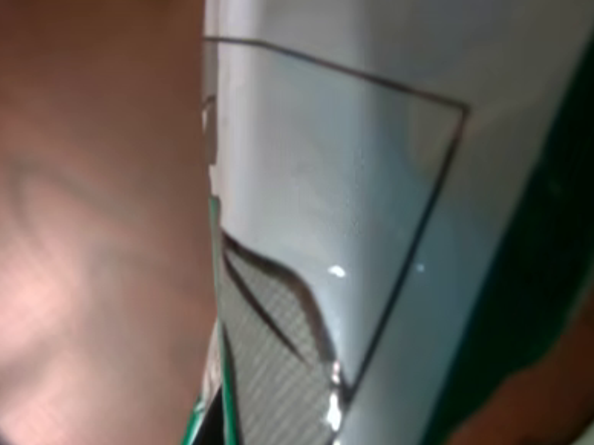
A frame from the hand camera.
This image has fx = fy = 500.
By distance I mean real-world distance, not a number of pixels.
The segment joining the point at (17,398) and the point at (84,136) has a length of 9 in.
The real-world distance between the point at (551,383) and the point at (551,349) is approximately 1 in.
As far as I can tell, the point at (587,326) is 17 in from the camera.
The estimated depth of the point at (551,383) from the camera is 17 in.
The distance from the camera to the point at (138,115) comes out to 15 in.
The point at (84,136) sits 15 in from the camera.
In camera coordinates, the point at (63,198) has a depth of 15 in.
From where the picture was taken, the point at (551,349) is about 17 in away.
